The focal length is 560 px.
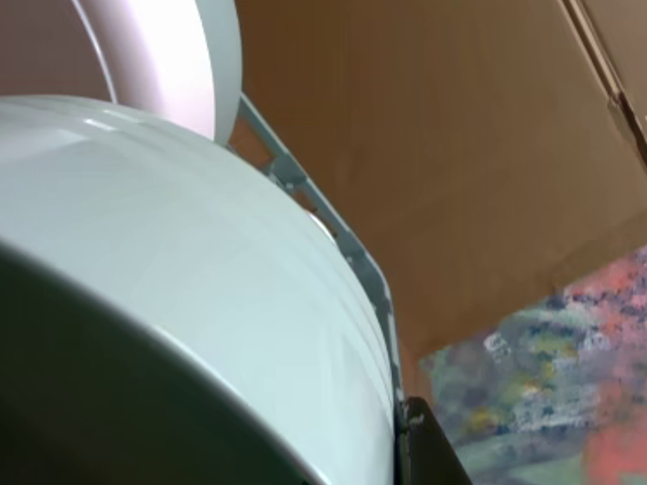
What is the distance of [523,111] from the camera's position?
72.4 cm

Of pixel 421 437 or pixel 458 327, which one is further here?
pixel 458 327

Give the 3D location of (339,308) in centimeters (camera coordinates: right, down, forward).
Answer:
(0.3, 1.0, 8.5)

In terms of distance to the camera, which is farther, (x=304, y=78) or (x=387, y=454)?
(x=304, y=78)

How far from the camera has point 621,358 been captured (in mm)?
847

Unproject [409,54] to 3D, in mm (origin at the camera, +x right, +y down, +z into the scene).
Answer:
(114, -247, 721)

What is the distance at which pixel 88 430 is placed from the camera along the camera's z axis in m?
0.13

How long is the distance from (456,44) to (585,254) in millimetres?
357

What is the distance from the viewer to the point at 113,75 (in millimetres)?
142

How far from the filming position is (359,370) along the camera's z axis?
81 millimetres

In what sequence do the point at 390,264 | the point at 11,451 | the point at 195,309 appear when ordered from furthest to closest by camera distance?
the point at 390,264 > the point at 11,451 > the point at 195,309

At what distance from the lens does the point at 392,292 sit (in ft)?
2.78

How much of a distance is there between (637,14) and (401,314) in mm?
529

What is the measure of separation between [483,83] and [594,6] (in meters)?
0.17

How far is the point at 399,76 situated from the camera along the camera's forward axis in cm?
73.3

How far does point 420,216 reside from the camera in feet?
2.62

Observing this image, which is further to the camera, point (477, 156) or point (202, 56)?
point (477, 156)

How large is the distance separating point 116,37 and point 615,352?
902mm

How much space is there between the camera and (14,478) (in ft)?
0.42

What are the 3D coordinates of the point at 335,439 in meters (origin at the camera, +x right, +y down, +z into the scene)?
(0.002, 0.023, 0.067)

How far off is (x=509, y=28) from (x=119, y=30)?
66.5cm

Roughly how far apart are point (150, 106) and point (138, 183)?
3.19 inches

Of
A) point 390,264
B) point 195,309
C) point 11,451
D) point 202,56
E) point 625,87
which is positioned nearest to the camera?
point 195,309
